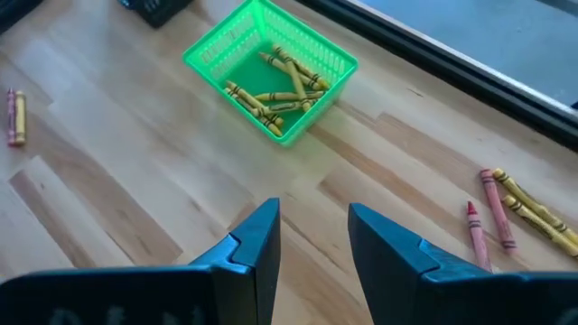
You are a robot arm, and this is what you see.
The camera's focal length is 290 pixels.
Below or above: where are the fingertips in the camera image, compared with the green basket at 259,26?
The fingertips appear below the green basket at 259,26 in the camera image.
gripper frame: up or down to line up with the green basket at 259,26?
To aim directly at the green basket at 259,26, the end effector must shift, in its own frame, up.
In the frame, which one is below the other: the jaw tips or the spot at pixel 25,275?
In the frame, the spot at pixel 25,275 is below the jaw tips.
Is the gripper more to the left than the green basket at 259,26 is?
No
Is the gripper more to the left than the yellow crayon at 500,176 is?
Yes
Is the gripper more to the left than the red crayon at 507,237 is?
Yes
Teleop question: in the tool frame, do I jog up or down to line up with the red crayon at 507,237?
In the gripper frame, pointing straight at the red crayon at 507,237 requires the gripper to move down.
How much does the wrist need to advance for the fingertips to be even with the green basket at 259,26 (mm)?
Around 285 mm to go.
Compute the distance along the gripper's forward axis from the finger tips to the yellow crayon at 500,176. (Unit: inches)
6.3 in forward.
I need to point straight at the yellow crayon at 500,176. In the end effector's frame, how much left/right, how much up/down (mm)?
The gripper should go 186 mm right and 54 mm down.
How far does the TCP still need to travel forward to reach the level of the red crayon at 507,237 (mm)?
Around 125 mm forward.
